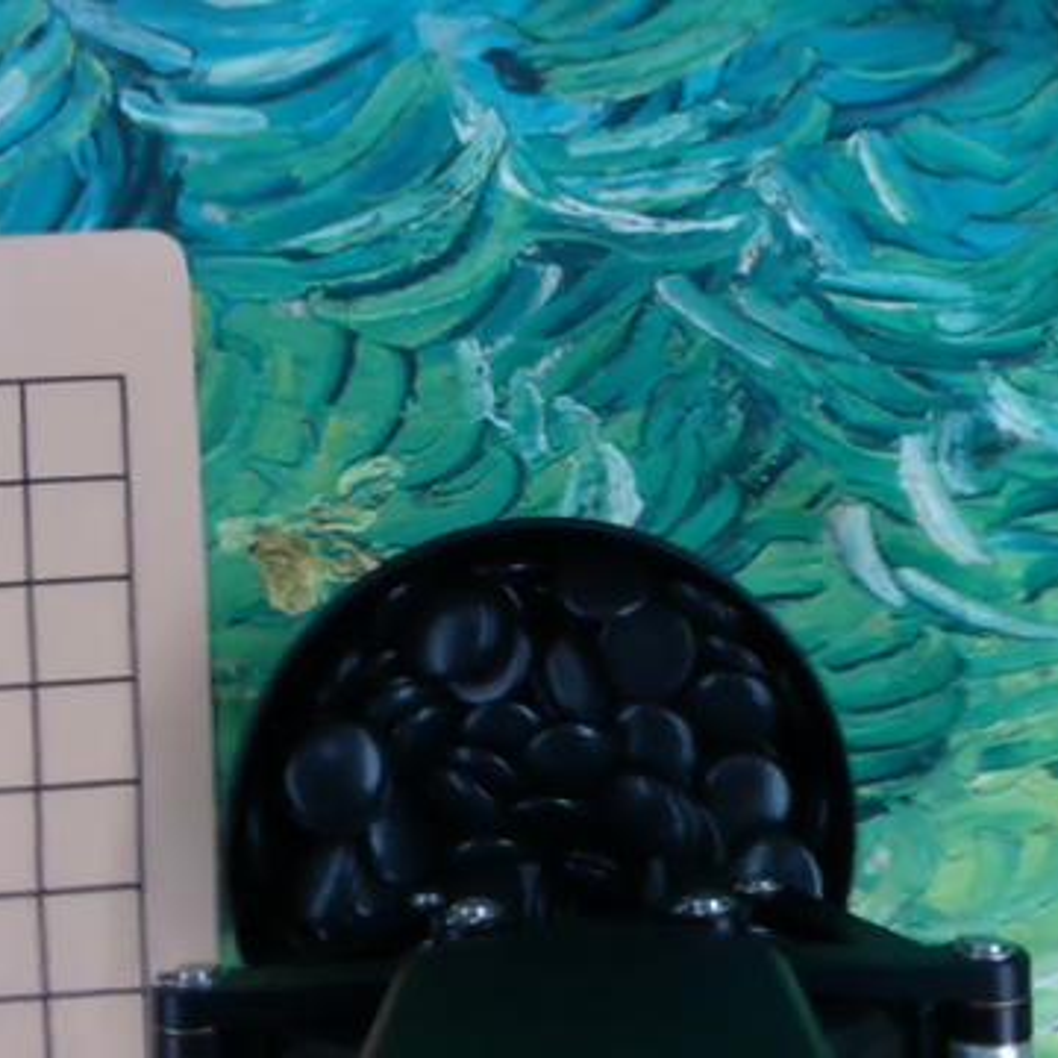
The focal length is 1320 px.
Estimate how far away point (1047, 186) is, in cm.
33.2
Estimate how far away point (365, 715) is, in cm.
28.1
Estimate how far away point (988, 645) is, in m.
0.33
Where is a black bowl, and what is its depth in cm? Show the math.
Location: (545, 703)
Opposite edges: (238, 761), (825, 697)
Size in pixels = sqrt((825 - 238)^2 + (761 - 697)^2) = 590 px
True size ≈ 12.4 cm
Depth = focal length * true size / size in pixels = 1320 * 12.4 / 590 = 27.7 cm
